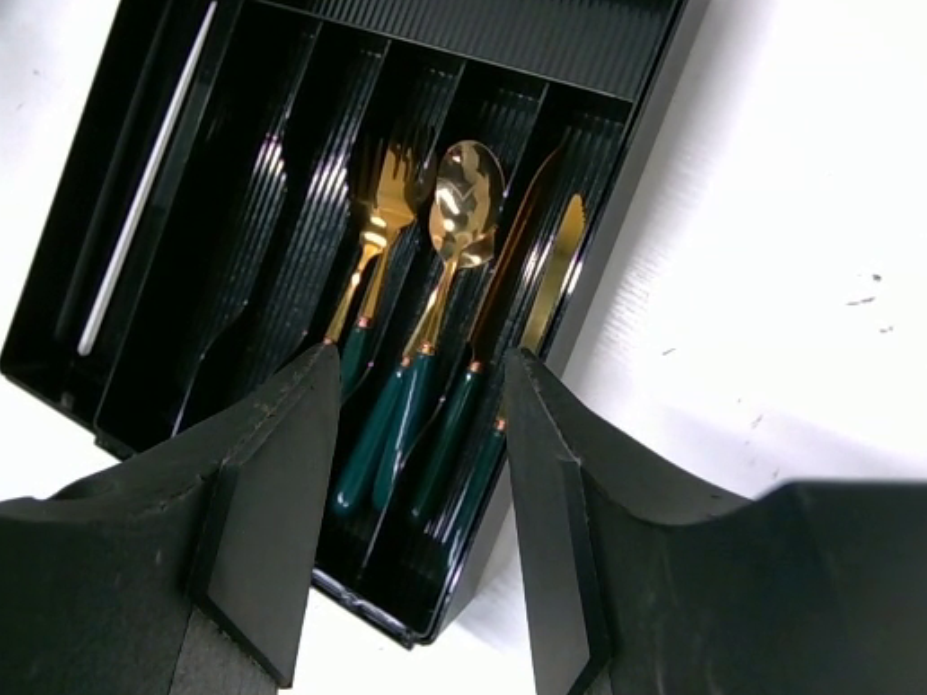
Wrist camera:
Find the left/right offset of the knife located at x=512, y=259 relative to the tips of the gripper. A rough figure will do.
4 centimeters right, approximately.
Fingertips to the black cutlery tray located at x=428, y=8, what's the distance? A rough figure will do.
27 centimeters in a straight line.
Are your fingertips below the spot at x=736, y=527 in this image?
No.
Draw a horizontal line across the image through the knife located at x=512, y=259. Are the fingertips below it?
Yes.
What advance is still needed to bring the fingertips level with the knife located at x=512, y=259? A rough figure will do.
Estimated 14 centimeters.
